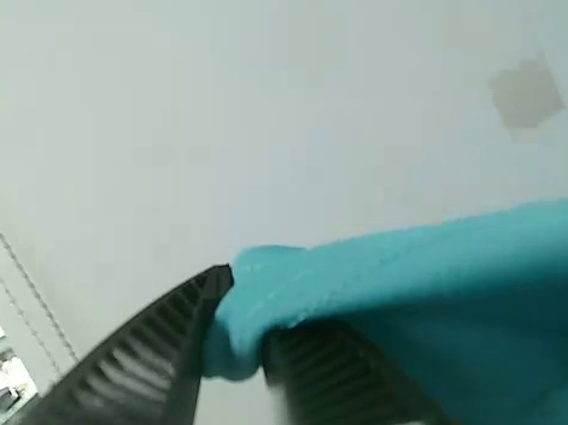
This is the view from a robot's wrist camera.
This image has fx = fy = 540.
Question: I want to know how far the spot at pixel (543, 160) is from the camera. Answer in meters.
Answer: Roughly 0.56 meters.

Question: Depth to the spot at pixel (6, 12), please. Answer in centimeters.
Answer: Looks like 53 centimeters.

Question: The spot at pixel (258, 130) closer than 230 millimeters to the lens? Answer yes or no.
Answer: no

